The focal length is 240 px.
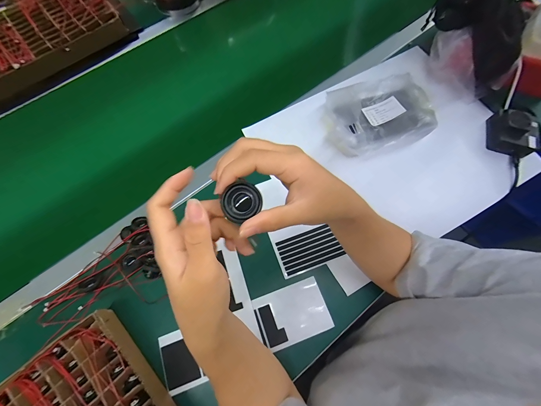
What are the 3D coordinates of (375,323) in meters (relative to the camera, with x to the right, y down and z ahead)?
(0.151, 0.174, 0.349)

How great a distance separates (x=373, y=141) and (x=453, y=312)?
307 millimetres

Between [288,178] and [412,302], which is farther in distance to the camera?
[412,302]

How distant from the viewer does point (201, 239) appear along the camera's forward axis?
16.8 centimetres

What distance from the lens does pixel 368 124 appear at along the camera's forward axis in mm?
477

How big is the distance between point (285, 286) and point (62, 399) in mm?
334

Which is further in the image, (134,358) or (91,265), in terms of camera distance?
(91,265)

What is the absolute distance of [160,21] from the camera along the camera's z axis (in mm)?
667

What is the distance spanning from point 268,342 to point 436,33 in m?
0.669

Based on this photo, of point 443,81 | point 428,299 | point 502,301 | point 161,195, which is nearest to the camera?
point 161,195

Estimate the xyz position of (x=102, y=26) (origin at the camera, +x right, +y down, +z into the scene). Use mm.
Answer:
(-390, -409, 562)

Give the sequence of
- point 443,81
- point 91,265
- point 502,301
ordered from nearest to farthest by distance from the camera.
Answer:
point 502,301 → point 91,265 → point 443,81

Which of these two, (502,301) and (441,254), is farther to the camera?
(441,254)

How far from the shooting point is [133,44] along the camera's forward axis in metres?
0.648

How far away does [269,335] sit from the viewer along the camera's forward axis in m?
0.377

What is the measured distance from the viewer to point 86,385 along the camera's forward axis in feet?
1.081

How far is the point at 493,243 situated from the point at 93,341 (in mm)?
1394

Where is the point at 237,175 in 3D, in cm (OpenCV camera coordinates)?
(-2.5, -2.0, 18.0)

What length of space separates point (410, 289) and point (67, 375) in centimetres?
47.1

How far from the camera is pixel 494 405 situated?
0.597ft

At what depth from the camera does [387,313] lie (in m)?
0.335

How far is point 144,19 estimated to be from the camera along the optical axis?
0.666m
